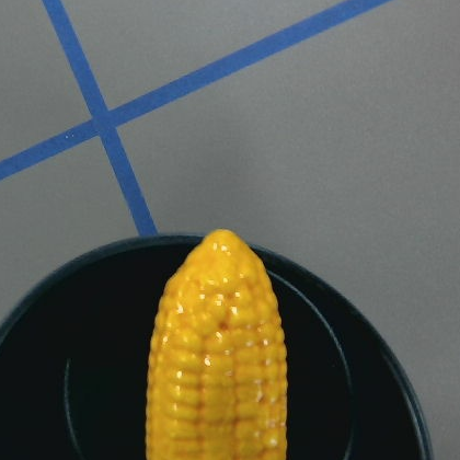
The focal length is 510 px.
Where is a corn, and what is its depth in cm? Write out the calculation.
Pixel: (219, 370)
Edge pixels: (149, 354), (286, 354)
Apparent span = 286 - 149 = 137 px
Actual span ≈ 4.0 cm
Distance from the camera = focal length · actual span / apparent span = 510 · 4.0 / 137 = 14.9 cm
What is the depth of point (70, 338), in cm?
26.5
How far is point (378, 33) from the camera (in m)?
0.257
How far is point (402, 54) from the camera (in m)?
0.255
